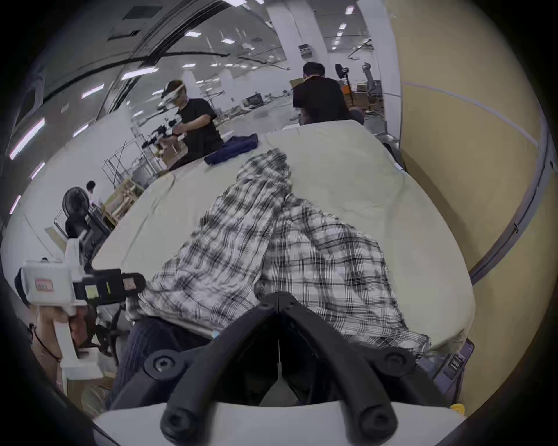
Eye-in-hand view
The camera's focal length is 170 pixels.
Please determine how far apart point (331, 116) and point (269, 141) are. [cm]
65.7 centimeters
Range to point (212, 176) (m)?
0.799 meters
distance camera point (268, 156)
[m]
0.522 meters
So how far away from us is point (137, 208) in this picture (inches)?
39.7 inches
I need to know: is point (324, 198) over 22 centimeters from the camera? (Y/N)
Y
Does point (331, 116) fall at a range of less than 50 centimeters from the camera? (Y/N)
N
